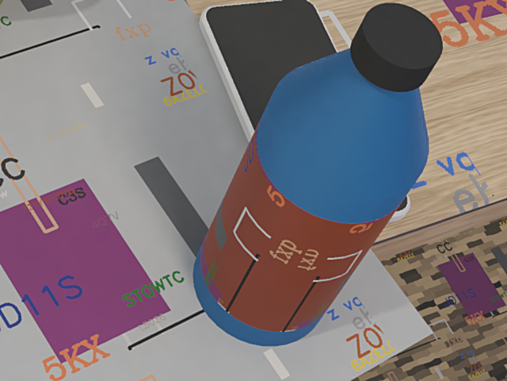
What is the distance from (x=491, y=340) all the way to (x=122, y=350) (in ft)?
3.773

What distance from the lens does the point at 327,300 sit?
515 millimetres

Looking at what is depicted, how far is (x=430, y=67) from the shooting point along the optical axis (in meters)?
0.409

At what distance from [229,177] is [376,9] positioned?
18.6 cm

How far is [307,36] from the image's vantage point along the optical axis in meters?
0.640

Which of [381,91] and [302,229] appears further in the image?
[302,229]

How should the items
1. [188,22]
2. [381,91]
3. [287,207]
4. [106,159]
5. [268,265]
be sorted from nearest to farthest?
1. [381,91]
2. [287,207]
3. [268,265]
4. [106,159]
5. [188,22]

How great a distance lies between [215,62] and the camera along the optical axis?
24.43 inches

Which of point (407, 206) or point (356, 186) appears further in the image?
point (407, 206)

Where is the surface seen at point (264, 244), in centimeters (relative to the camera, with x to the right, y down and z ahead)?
(0.4, 2.2, 47.7)

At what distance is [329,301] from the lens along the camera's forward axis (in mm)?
519

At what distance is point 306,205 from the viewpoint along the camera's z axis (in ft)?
1.467

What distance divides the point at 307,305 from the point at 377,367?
1037 millimetres

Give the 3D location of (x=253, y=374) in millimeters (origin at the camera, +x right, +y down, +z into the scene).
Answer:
(0, 82, 527)

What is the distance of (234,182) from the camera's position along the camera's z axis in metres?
0.489

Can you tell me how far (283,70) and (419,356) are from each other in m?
0.989

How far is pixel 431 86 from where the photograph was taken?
0.658 meters
